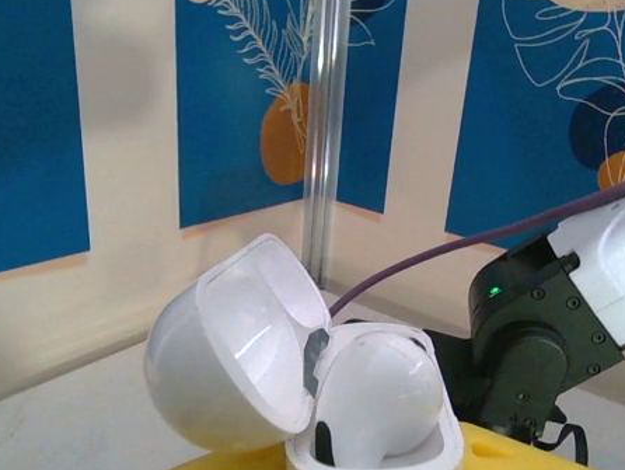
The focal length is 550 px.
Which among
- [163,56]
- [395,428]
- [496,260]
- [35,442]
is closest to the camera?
[395,428]

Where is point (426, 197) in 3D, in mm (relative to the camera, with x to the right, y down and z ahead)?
(175, -58, 833)

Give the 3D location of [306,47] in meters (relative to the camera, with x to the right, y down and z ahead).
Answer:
(-0.008, -0.291, 0.863)

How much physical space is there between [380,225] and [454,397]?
0.621m

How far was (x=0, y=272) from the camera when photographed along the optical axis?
0.598 metres

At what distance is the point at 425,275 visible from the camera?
862 millimetres

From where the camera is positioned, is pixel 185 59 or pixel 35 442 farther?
pixel 185 59

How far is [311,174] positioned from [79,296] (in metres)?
0.416

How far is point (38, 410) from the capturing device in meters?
0.589

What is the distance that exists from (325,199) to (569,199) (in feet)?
1.319

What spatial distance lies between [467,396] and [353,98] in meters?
0.675

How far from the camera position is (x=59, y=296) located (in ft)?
2.144

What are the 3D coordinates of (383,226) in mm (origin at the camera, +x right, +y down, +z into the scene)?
(117, -13, 897)

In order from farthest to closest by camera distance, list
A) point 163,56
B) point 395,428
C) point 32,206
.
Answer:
point 163,56 → point 32,206 → point 395,428

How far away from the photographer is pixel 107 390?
0.623 metres

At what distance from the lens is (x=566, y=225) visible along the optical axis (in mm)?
285

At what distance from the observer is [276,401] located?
0.216 feet

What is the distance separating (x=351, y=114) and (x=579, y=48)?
0.361 metres

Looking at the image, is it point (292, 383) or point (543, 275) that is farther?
point (543, 275)

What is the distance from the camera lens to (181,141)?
2.391ft

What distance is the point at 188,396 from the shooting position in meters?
0.065

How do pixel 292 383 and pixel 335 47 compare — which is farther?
pixel 335 47
